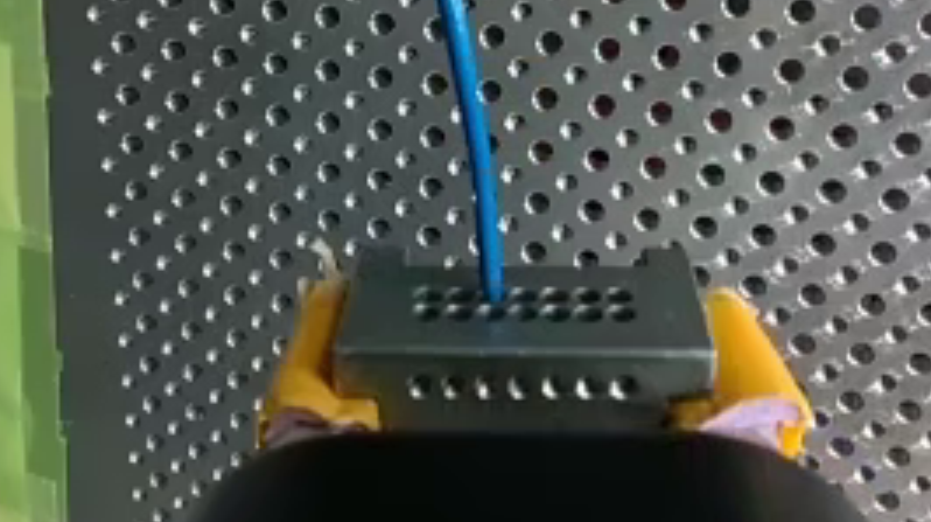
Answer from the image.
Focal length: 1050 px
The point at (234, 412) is 0.0 cm above the tabletop.
